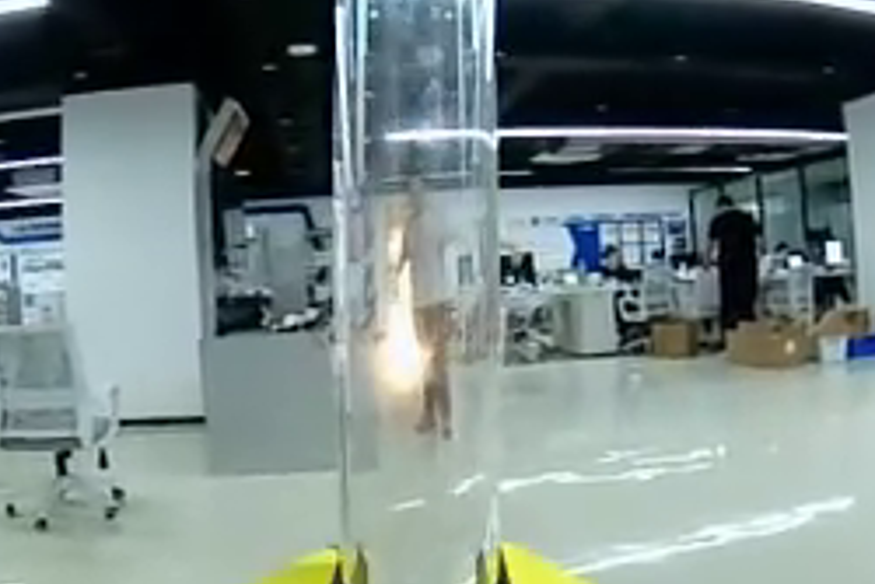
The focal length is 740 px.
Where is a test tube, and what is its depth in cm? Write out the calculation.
Pixel: (411, 155)
Edge pixels: (345, 408), (495, 406)
Size in the image = √((495 − 345)² + (408 − 406)²) = 150 px
Physical size ≈ 2.0 cm
Depth = focal length × physical size / size in the image = 740 × 2.0 / 150 = 9.9 cm
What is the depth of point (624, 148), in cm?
552.1
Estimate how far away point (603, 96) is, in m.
5.248
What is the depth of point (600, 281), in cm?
562.2
